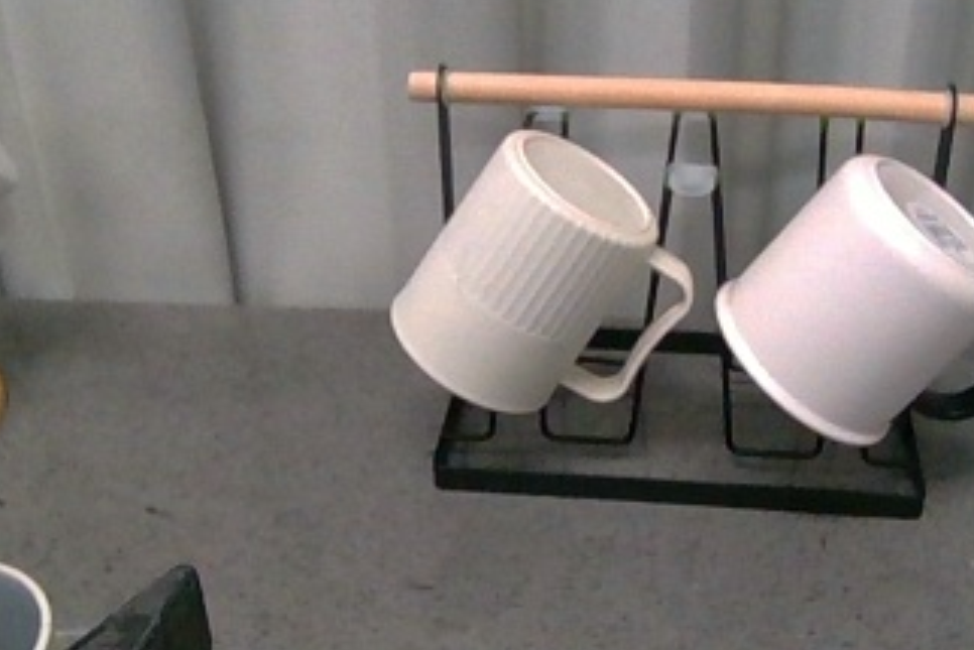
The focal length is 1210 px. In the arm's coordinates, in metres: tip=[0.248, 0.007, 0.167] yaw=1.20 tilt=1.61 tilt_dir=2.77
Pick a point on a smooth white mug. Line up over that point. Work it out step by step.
Smooth white mug: pixel (884, 276)
Going straight down, the gripper lands: below the image
Gap right in the image ≈ 0.101 m
Gap up in the image ≈ 0.333 m
Image right, in the arm's axes = (cos(yaw), sin(yaw)) = (cos(1.20), sin(1.20)) = (0.362, 0.932)
Image up, in the arm's axes = (-sin(yaw), cos(yaw)) = (-0.932, 0.362)
Move = gap right · image right + gap up · image up = 0.101 · (0.362, 0.932) + 0.333 · (-0.932, 0.362) = (-0.274, 0.215) m
Target = tip + move = (0.248, 0.007) + (-0.274, 0.215) = (-0.026, 0.222) m
Length of the move = √((-0.274)² + 0.215²) = 0.348 m
Lined up before moving (within 0.02 m)? 0.348 ≥ 0.02, so no
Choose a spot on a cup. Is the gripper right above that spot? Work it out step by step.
Cup: pixel (549, 240)
Going straight down, the gripper lands: below the image
Gap right in the image ≈ -0.025 m
Gap up in the image ≈ 0.355 m
Image right, in the arm's axes = (cos(yaw), sin(yaw)) = (cos(1.20), sin(1.20)) = (0.362, 0.932)
Image up, in the arm's axes = (-sin(yaw), cos(yaw)) = (-0.932, 0.362)
Move = gap right · image right + gap up · image up = -0.025 · (0.362, 0.932) + 0.355 · (-0.932, 0.362) = (-0.340, 0.105) m
Target = tip + move = (0.248, 0.007) + (-0.340, 0.105) = (-0.092, 0.112) m
Length of the move = √((-0.340)² + 0.105²) = 0.356 m
Lined up (within 0.02 m)? 0.356 ≥ 0.02, so no
